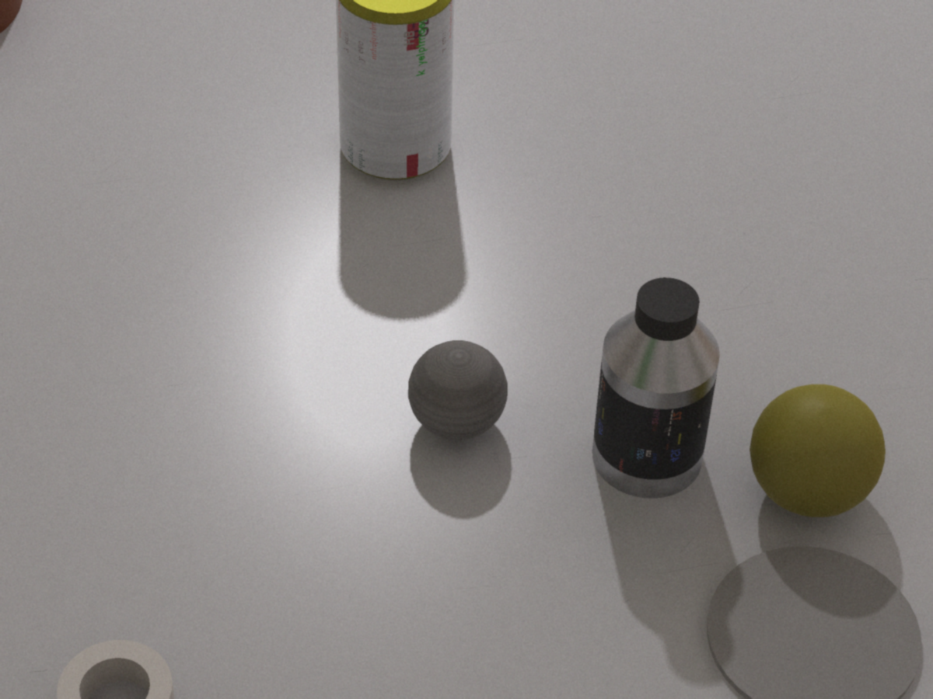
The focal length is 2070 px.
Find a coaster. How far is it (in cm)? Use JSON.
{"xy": [812, 628], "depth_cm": 99.2}
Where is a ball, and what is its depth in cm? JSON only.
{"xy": [457, 390], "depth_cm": 103.7}
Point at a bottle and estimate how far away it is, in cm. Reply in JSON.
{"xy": [655, 393], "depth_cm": 99.2}
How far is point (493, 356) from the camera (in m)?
1.06
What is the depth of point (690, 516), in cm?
104.3
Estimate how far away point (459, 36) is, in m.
1.30
